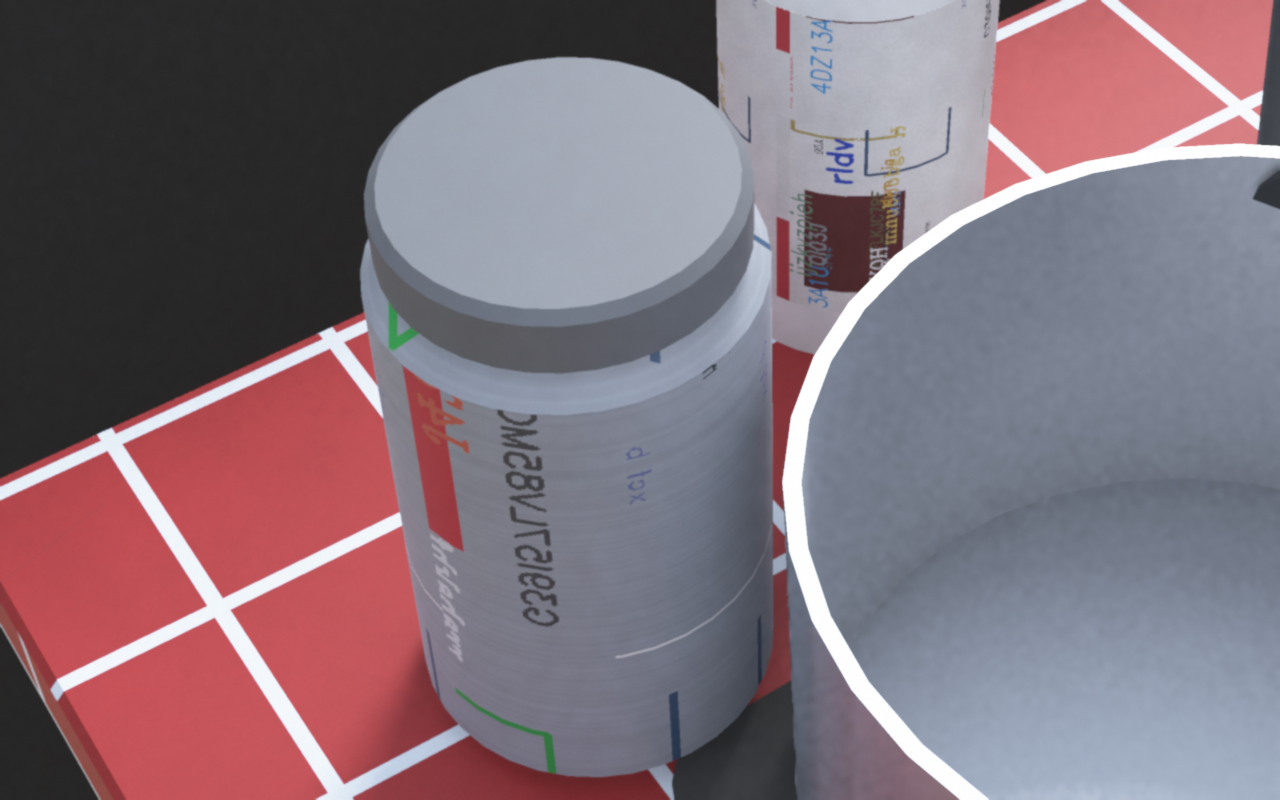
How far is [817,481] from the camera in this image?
455 millimetres

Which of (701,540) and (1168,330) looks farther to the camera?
(1168,330)

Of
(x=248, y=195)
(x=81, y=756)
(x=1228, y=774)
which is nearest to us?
(x=1228, y=774)

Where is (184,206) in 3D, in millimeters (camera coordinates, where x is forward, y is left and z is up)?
(742, 134, 57)

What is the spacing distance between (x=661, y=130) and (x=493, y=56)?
348mm

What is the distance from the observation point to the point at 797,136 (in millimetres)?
531

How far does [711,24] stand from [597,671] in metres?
0.388

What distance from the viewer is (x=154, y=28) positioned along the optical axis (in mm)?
695

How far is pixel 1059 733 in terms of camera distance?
1.639 feet

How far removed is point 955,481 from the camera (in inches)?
20.47

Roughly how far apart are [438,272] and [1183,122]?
27.6 cm

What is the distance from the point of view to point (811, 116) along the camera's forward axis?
1.723 feet

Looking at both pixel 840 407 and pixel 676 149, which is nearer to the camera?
pixel 676 149

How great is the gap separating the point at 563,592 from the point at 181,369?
35.9cm

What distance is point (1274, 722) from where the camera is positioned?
499 millimetres

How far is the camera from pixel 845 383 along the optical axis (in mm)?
458

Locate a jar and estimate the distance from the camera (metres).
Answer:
(578, 408), 0.416 metres

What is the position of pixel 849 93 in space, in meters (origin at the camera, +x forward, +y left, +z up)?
(0.518, -0.043, 0.063)
